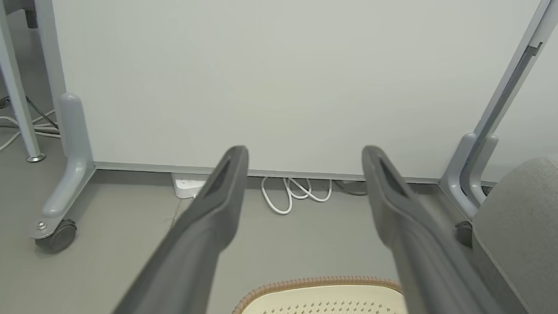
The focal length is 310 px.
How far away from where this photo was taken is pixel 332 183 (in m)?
0.897

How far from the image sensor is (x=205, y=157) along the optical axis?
74.3cm

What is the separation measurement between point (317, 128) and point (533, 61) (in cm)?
54.7

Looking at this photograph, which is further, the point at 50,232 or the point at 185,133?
the point at 185,133

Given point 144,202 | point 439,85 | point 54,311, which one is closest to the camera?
point 54,311

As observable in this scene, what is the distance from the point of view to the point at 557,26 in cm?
59.9

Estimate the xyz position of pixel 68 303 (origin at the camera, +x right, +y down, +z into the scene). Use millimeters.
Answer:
(-349, 244, 555)

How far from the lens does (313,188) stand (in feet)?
2.856

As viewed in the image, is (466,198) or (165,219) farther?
(466,198)

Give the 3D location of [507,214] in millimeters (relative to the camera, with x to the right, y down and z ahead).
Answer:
(441, 114, 549)

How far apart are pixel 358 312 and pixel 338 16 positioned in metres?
0.532

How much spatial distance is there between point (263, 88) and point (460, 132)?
532mm

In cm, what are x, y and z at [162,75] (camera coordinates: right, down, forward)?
(-22.9, -16.2, 61.9)

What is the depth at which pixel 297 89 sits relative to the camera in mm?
656

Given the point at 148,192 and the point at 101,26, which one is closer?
the point at 101,26

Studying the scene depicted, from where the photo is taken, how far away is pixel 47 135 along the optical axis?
907mm

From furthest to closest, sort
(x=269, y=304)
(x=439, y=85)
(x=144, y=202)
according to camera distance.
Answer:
(x=144, y=202), (x=439, y=85), (x=269, y=304)

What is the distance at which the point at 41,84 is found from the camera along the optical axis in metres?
1.157

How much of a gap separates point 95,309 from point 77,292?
0.161ft

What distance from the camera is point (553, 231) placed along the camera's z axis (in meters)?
0.453

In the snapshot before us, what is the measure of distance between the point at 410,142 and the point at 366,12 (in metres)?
0.361

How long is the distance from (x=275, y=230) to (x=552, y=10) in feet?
2.641

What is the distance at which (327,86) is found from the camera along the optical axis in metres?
0.656
